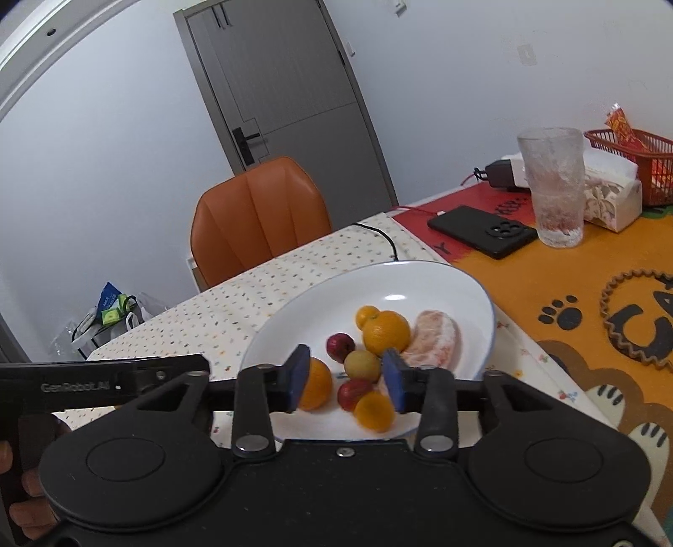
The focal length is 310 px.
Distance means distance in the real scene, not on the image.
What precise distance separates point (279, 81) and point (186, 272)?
4.395 ft

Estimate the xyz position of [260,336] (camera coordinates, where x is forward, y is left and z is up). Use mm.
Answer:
(281, 80, -55)

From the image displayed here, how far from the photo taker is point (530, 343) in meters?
0.20

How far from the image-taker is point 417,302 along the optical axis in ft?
0.93

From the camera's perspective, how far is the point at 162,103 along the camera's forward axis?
1441mm

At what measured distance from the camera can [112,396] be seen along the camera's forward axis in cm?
11.3

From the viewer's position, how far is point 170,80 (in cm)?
139.5

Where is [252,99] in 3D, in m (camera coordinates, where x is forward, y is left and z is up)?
(1.574, 0.548, 1.046)

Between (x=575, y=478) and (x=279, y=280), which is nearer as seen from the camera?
(x=575, y=478)

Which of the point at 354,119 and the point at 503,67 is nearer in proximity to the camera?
the point at 503,67

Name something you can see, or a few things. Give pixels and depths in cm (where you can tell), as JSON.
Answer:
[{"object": "frosted glass", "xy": [555, 189]}, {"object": "yellow-green fruit", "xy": [362, 365], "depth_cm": 22.3}, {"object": "tissue box", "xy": [610, 198], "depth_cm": 25.7}, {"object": "white plate", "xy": [425, 274], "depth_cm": 28.6}, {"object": "red basket", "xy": [650, 175]}, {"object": "black phone", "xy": [484, 232], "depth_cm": 36.9}]

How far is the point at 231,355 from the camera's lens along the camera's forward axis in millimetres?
340

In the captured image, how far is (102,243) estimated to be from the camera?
1.64 meters

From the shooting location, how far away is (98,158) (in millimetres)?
1433

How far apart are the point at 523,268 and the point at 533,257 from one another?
0.03 m

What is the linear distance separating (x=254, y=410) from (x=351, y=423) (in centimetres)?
15.4

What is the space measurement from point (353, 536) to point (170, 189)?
2039mm

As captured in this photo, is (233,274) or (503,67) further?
(233,274)
